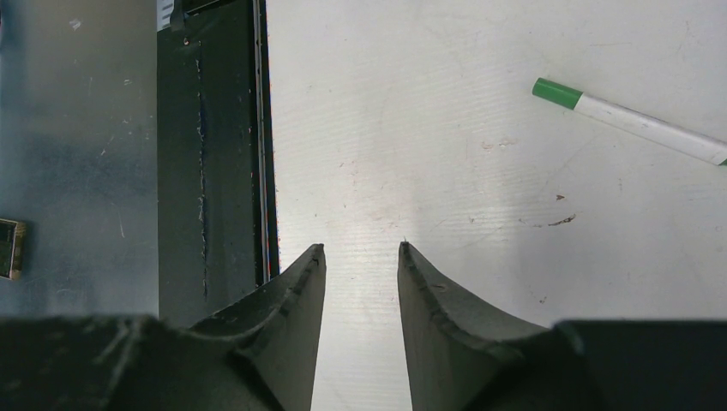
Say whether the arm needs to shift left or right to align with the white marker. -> right
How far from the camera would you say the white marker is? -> 225 mm
